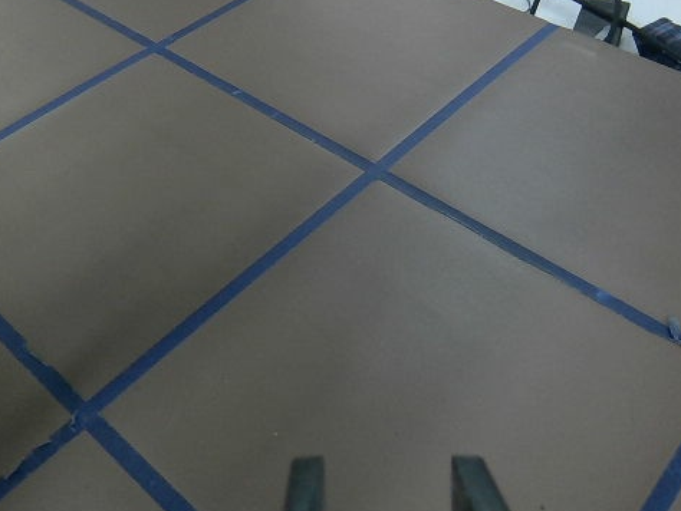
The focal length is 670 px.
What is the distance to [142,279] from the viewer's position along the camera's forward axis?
0.407m

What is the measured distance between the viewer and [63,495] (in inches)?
12.68

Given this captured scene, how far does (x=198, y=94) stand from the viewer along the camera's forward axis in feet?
1.719

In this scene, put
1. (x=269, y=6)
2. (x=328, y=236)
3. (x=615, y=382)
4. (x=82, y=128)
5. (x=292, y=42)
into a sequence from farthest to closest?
(x=269, y=6) > (x=292, y=42) > (x=82, y=128) > (x=328, y=236) > (x=615, y=382)

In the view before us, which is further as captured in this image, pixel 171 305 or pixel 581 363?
pixel 171 305

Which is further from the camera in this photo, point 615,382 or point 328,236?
point 328,236

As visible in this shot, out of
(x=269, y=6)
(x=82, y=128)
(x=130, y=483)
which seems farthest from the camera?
(x=269, y=6)

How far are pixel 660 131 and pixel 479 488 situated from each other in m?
0.420

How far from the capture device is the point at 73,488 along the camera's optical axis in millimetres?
324

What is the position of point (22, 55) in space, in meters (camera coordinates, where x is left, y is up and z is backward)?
(0.270, 0.170, -0.566)

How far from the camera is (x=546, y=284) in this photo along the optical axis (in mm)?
396

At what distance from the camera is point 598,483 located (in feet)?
1.048

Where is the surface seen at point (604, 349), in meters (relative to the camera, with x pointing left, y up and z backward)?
(-0.145, -0.052, -0.367)

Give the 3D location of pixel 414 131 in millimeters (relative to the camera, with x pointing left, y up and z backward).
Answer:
(-54, 91, -488)

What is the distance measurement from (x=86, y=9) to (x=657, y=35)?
1.778 ft

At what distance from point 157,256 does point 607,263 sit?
0.276 meters

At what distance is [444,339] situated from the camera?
37.4 centimetres

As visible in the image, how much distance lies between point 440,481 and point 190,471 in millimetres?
122

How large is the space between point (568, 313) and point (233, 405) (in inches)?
7.65

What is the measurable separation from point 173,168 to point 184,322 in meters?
0.133

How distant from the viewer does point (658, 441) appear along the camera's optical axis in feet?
1.089

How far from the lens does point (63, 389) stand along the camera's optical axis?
35.9 cm
